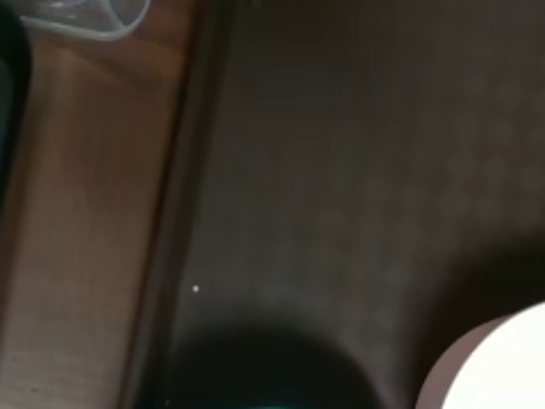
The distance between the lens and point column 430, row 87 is 13 in.
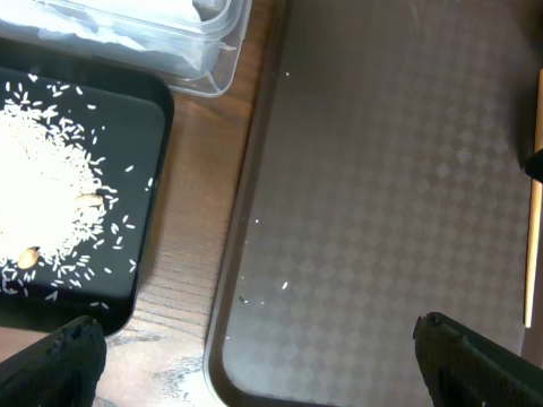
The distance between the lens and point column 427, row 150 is 13 in.
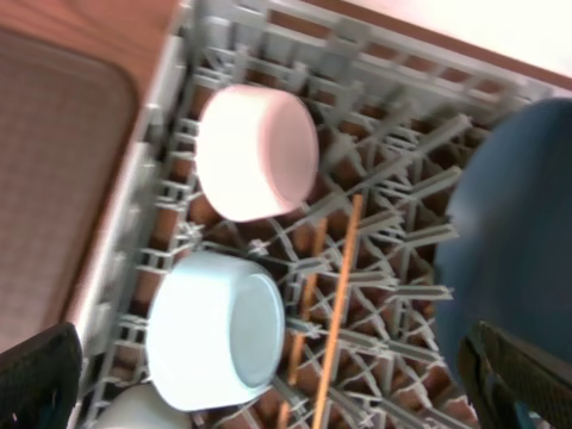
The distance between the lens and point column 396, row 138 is 17 in.
